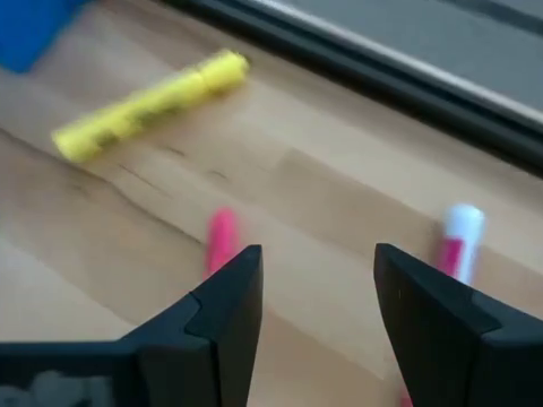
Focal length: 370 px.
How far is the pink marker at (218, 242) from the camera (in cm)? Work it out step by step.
True span ≈ 1.6 cm
Opposite edges: (208, 242), (238, 244)
Apparent span = √((238 - 208)² + (244 - 242)²) = 30 px
Depth = focal length × true span / apparent span = 370 × 1.6 / 30 = 19.7 cm
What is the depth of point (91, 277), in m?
0.20
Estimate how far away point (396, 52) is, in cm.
22.3
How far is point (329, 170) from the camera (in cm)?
21.5
